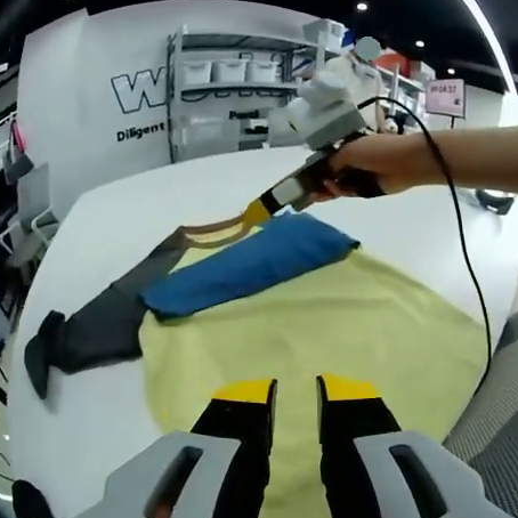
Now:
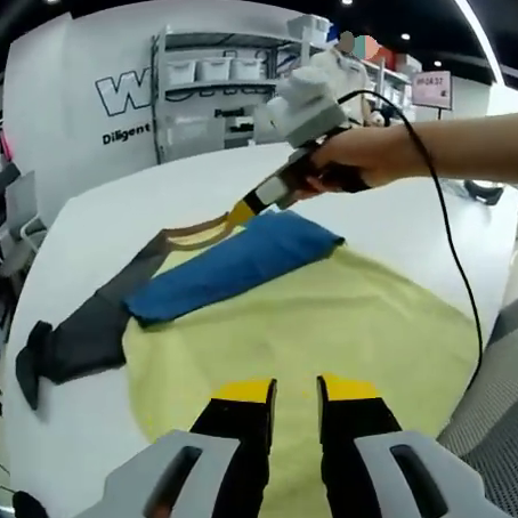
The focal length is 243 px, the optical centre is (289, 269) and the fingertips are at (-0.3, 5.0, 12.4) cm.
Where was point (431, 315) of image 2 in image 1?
[444, 320]
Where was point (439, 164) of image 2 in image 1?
[456, 173]
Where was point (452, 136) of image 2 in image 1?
[467, 145]
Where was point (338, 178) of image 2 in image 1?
[353, 183]
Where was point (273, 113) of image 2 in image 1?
[293, 115]
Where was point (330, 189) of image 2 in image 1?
[345, 194]
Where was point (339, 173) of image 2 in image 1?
[355, 178]
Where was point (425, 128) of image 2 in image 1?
[441, 136]
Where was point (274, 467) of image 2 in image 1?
[281, 464]
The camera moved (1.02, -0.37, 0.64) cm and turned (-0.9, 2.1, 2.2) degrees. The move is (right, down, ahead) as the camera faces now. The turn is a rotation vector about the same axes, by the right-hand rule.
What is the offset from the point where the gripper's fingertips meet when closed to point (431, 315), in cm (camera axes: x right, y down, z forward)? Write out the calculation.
In image 1: (444, 320)
Lens distortion: too large to triangulate
Depth by eye ≈ 25.2 cm
Right of the camera ≈ 17.1 cm
Down from the camera ≈ 5.5 cm
Offset = (right, down, depth) − fingertips = (17.1, 5.5, 25.2) − (-0.3, 5.0, 12.4) = (17.4, 0.5, 12.8) cm
Between the fingers? no
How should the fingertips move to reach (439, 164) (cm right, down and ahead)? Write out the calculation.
In image 1: (456, 173)
Lens distortion: too large to triangulate
Depth by eye ≈ 16.8 cm
Right of the camera ≈ 13.1 cm
Down from the camera ≈ -9.2 cm
Offset = (right, down, depth) − fingertips = (13.1, -9.2, 16.8) − (-0.3, 5.0, 12.4) = (13.4, -14.2, 4.4) cm
Between the fingers? no
